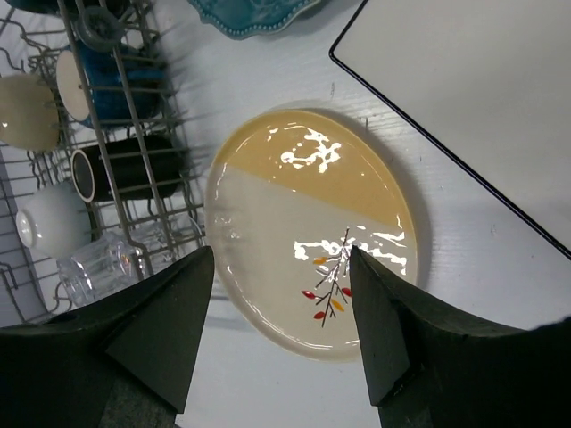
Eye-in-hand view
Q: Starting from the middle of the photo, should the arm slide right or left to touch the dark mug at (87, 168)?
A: left
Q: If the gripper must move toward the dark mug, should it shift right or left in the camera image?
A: left
